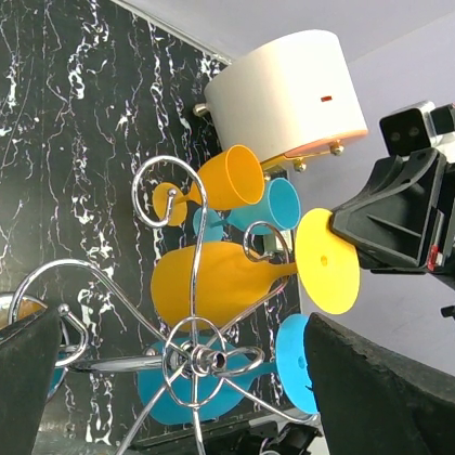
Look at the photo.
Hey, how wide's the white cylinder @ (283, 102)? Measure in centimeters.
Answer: 22.9 centimetres
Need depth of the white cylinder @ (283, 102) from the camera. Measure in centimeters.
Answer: 63.5 centimetres
